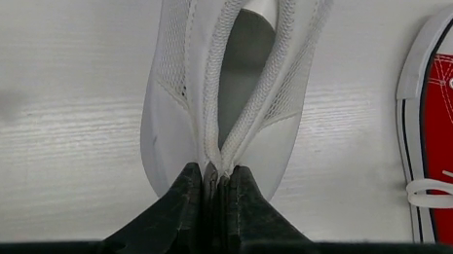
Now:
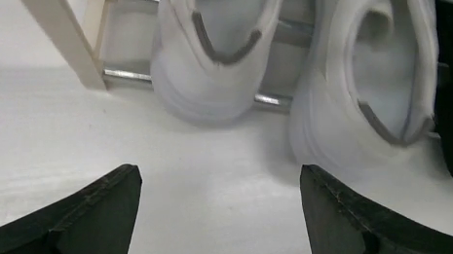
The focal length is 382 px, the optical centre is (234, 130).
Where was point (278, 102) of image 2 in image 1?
out of view
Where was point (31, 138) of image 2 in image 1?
out of view
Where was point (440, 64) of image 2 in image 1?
out of view
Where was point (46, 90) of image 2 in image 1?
out of view
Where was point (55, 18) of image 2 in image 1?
out of view
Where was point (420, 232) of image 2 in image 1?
on the gripper
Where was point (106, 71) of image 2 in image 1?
out of view
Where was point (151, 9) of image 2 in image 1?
out of view
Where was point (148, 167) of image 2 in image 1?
out of view
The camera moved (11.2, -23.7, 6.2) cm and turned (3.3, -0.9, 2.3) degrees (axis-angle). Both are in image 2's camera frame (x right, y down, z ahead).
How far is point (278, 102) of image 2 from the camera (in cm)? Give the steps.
In image 1: out of view, so can't triangulate
Depth by eye ≈ 26.4 cm
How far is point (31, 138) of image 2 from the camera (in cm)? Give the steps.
In image 1: out of view, so can't triangulate
Depth by eye ≈ 25.3 cm
